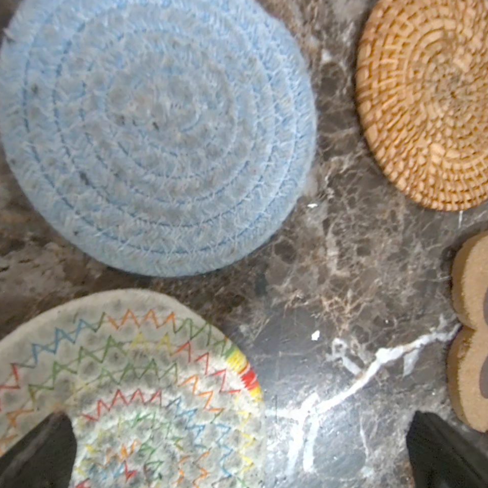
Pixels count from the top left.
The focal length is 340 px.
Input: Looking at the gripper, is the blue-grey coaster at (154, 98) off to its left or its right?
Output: left
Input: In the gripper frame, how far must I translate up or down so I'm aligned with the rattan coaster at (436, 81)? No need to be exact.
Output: 8 cm up
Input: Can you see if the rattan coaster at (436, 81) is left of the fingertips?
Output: no
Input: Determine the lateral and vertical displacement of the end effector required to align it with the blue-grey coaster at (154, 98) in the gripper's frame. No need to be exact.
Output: 3 cm left, 8 cm up
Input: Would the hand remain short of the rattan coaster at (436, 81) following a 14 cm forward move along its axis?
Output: no
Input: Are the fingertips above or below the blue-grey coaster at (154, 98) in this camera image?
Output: below
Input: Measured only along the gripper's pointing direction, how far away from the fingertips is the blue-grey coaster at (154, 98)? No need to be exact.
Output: 6 cm
